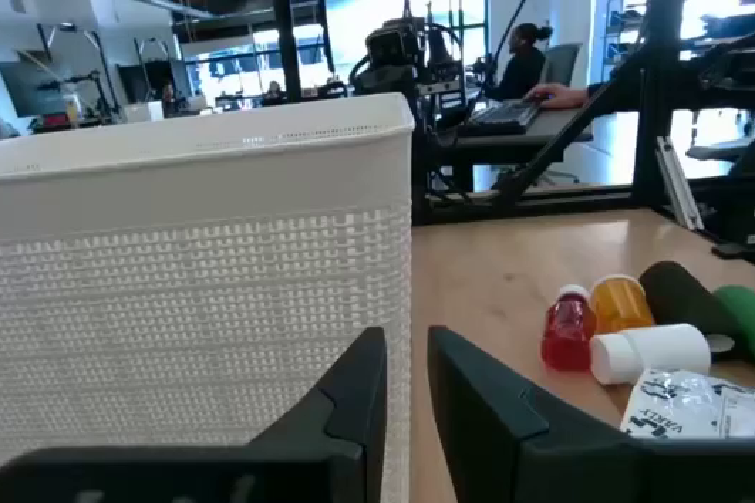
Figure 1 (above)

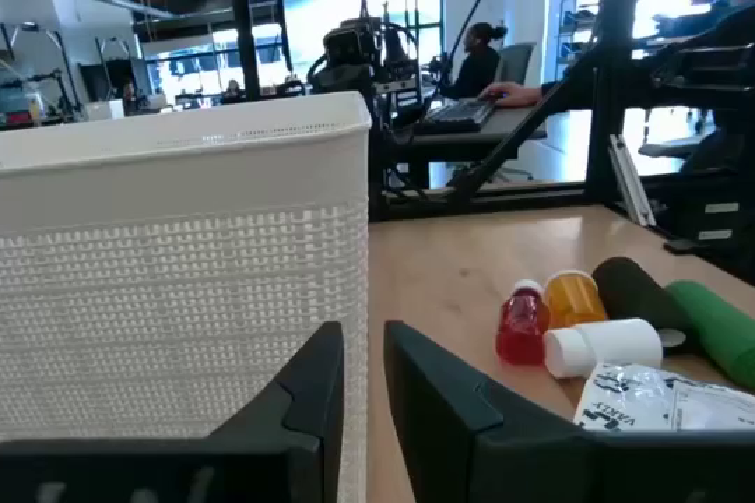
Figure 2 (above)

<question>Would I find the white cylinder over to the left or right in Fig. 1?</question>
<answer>right</answer>
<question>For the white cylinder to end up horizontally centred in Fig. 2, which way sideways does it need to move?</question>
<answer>left</answer>
